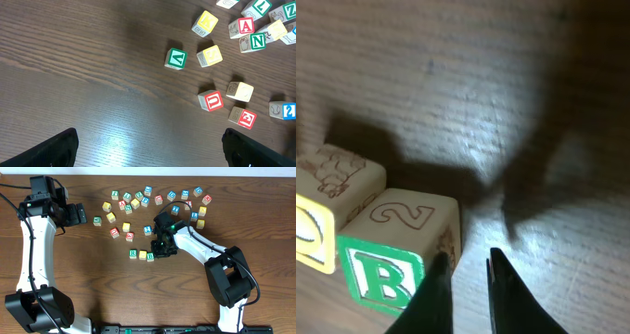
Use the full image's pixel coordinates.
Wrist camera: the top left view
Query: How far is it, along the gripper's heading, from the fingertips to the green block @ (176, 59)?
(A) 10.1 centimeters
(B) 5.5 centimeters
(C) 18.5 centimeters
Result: (C)
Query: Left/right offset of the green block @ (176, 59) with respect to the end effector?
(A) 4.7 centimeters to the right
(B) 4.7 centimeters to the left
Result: (A)
